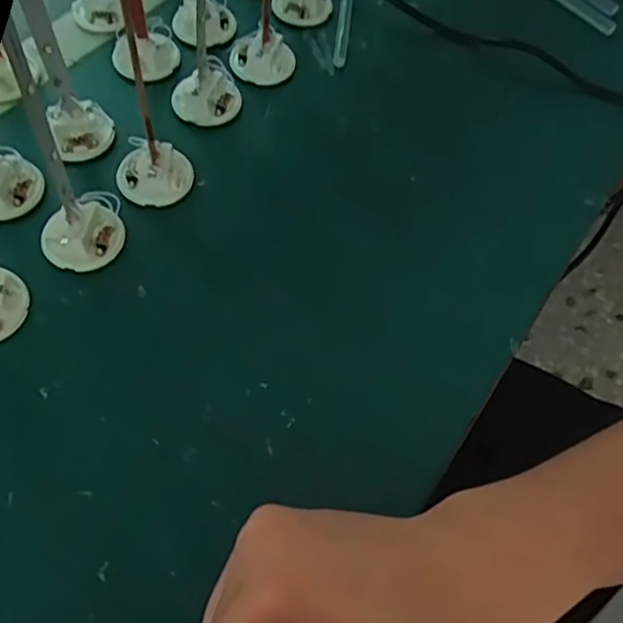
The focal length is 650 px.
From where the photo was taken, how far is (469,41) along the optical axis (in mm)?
414

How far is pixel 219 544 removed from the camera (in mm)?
256

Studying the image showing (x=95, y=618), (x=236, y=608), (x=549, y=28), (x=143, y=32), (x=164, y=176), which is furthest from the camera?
(x=549, y=28)

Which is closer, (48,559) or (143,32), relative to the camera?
(48,559)

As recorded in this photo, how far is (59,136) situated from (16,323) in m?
0.110

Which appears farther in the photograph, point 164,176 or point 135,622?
point 164,176

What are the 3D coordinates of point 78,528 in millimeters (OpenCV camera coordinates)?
(-91, 85, 255)

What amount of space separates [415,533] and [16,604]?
0.490 ft

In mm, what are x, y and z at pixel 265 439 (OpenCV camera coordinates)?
(-20, 55, 279)

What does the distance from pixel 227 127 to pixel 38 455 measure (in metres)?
0.206

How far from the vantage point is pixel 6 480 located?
10.32 inches

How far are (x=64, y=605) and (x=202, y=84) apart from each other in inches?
10.45

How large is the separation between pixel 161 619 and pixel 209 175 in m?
0.220

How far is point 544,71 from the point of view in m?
0.398

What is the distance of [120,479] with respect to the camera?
10.48 inches

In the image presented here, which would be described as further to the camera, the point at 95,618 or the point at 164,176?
the point at 164,176

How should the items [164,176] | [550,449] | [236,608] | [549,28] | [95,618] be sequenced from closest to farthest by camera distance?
[236,608], [95,618], [164,176], [549,28], [550,449]

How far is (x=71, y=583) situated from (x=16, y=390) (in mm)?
86

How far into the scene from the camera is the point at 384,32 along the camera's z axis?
416 mm

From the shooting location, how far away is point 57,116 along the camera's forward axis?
340 mm

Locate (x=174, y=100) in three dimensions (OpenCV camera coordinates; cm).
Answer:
(-7.9, -12.1, 37.2)

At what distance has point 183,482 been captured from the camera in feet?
0.880

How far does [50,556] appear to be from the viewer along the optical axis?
25.0cm
